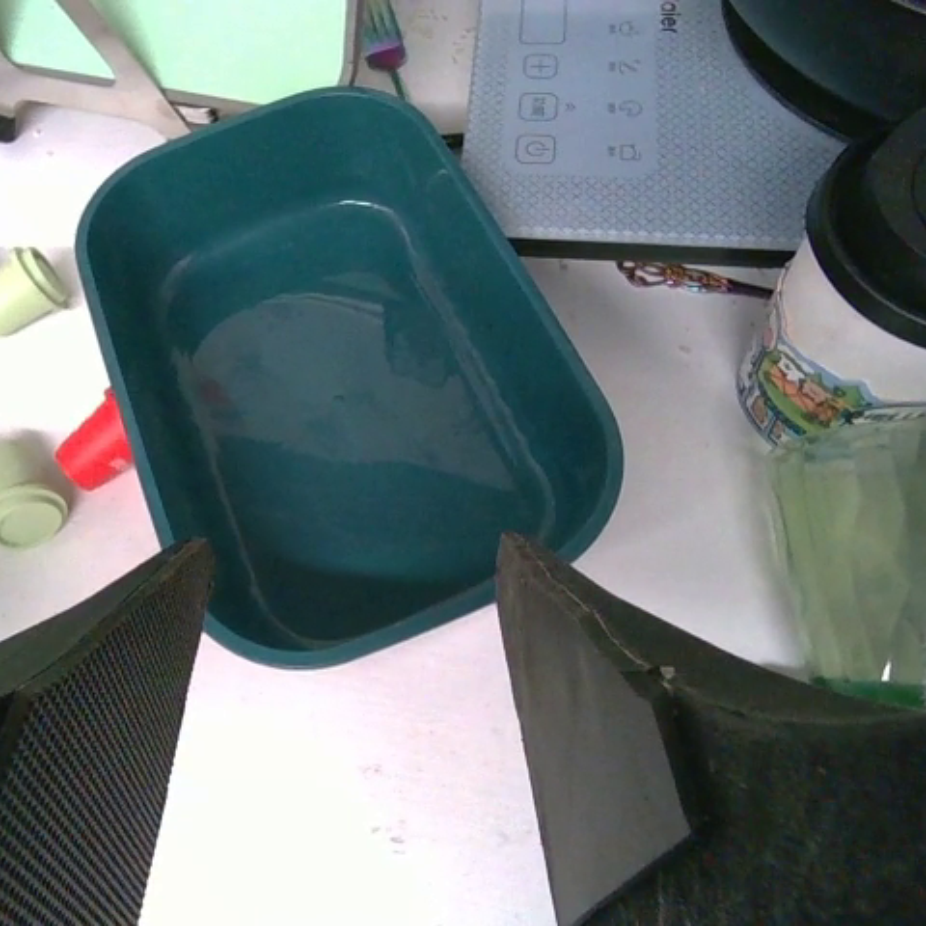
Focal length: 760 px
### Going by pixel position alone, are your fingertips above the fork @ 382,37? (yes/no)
No

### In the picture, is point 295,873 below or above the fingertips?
Below

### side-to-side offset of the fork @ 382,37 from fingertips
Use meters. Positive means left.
-0.022

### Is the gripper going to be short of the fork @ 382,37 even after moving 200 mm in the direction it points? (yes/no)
Yes

